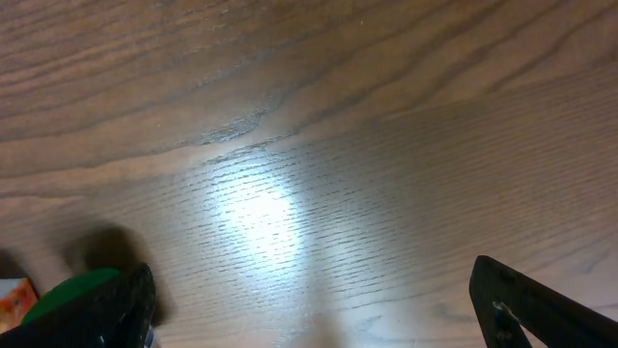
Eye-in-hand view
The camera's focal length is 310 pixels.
<question>The spot at pixel (225, 112) or the spot at pixel (187, 330), which one's closer?</question>
<answer>the spot at pixel (225, 112)</answer>
<question>Would you say the spot at pixel (150, 184) sits under 300 mm away from the camera?</question>
<answer>yes</answer>
<question>For this image, determine the depth of the spot at pixel (163, 115). (in millimetres)</question>
<answer>198 mm</answer>
<question>In this picture, how far from the camera is the spot at pixel (62, 101) in millimetres?</question>
<answer>193 mm</answer>
<question>I'd like the distance from the camera to the spot at pixel (45, 31). (in millimetres)</question>
<answer>175 mm</answer>
<question>What depth does the camera see the spot at pixel (489, 148) at in millimetres?</question>
<answer>213 mm</answer>
<question>What's the spatial distance between the spot at pixel (163, 115) and the spot at pixel (187, 330) in millimetres?</question>
<answer>200 mm</answer>
